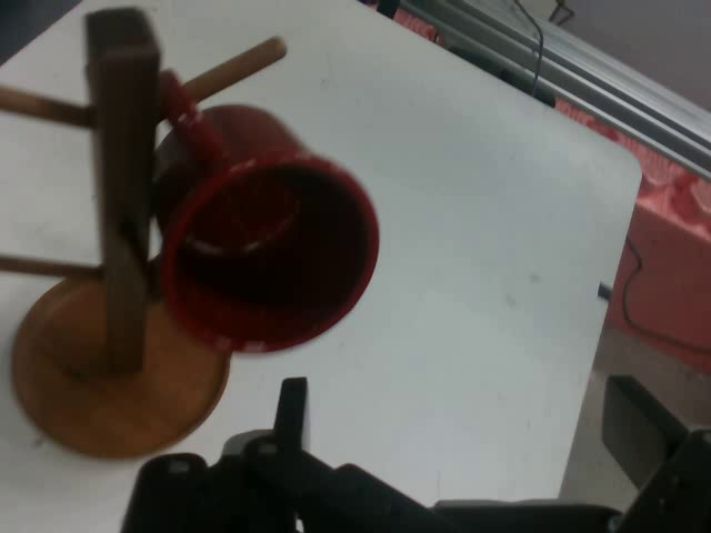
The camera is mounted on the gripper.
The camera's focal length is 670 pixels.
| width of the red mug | 4.1 inches. |
